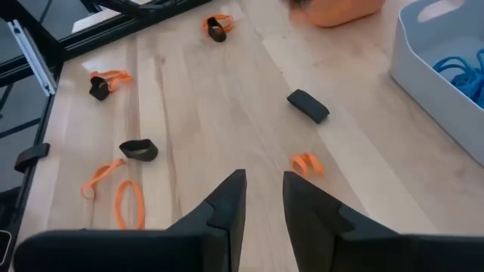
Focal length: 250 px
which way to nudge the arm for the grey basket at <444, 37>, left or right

Right.

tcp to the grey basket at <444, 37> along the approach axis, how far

24.6cm.

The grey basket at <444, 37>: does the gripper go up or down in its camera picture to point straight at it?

Up.

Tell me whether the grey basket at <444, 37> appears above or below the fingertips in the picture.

Above.

